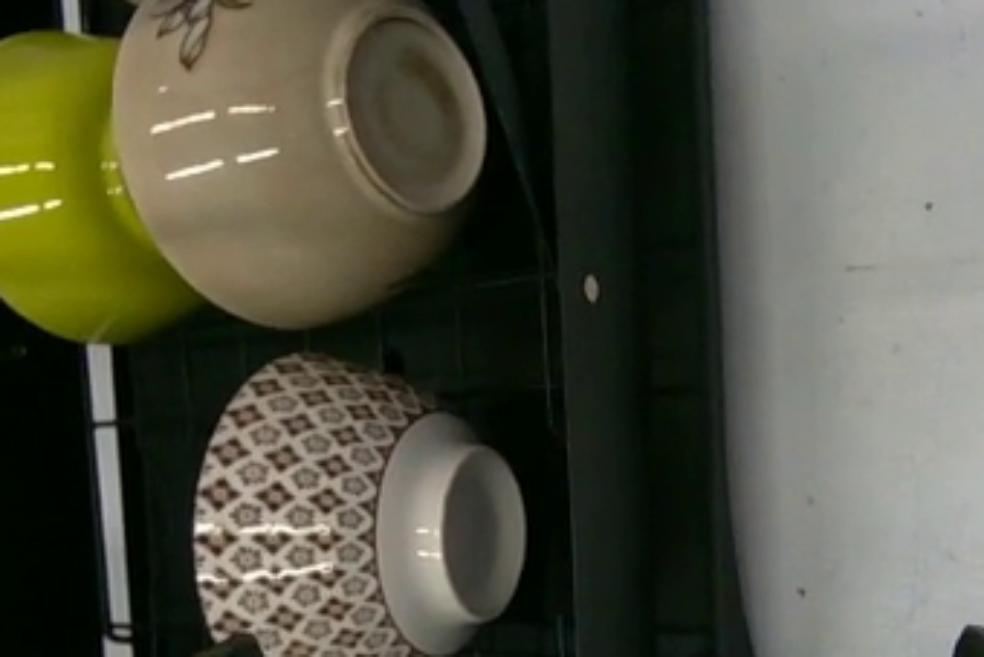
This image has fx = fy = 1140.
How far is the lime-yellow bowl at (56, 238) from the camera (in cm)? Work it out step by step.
Physical size: about 10.1 cm
Edge pixels: (4, 42), (104, 342)
Size in pixels = sqrt((104 - 4)^2 + (342 - 42)^2) = 316 px
Depth = focal length * physical size / size in pixels = 1140 * 10.1 / 316 = 36.4 cm
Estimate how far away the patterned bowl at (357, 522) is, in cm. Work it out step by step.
Physical size: about 9.7 cm
Edge pixels: (226, 406), (453, 652)
Size in pixels = sqrt((453 - 226)^2 + (652 - 406)^2) = 335 px
Depth = focal length * physical size / size in pixels = 1140 * 9.7 / 335 = 33.0 cm
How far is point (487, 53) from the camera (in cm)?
29.0
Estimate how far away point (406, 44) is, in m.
0.321
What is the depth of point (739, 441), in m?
0.397
